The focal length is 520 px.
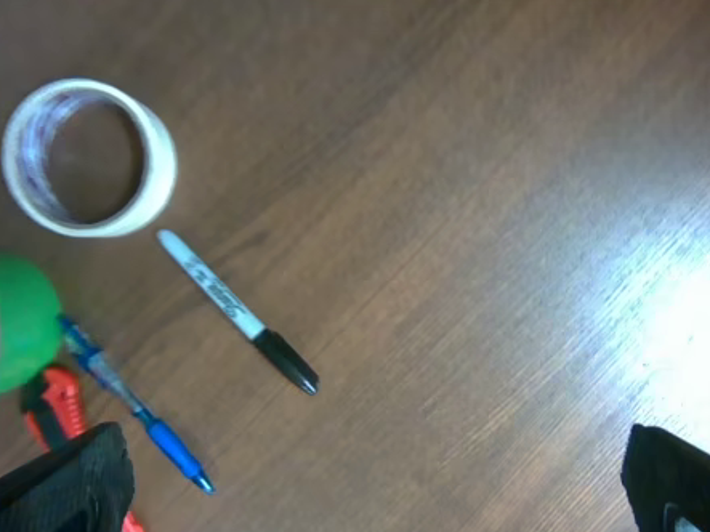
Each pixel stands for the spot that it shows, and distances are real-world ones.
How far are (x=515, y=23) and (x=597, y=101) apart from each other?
0.229 feet

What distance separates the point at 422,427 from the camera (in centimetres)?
32.7

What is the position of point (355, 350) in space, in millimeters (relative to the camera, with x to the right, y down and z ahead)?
(0, 53, 327)

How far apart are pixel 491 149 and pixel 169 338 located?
23.3 centimetres

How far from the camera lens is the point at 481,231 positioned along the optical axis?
31.9cm

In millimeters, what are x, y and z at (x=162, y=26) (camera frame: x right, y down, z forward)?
(-119, -148, 325)

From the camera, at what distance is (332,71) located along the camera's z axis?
1.050 feet

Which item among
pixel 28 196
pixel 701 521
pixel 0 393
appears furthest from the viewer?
pixel 0 393

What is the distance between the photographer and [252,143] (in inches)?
12.79

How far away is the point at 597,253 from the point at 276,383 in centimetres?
21.6

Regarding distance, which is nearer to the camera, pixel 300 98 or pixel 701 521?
pixel 701 521

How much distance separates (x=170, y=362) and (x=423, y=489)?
0.18m

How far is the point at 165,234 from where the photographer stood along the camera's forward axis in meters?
0.32

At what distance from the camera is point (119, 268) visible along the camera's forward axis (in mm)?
333

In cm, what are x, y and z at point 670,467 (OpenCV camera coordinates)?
(5.0, 3.2, 7.9)

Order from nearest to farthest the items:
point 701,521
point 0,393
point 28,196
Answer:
point 701,521
point 28,196
point 0,393

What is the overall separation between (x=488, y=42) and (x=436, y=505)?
29.2 centimetres

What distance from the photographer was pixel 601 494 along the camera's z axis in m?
0.32

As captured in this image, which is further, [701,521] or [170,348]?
[170,348]

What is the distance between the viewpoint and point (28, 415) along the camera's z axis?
1.085ft

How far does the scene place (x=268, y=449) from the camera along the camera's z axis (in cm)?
33.4

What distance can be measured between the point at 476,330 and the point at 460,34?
0.602ft
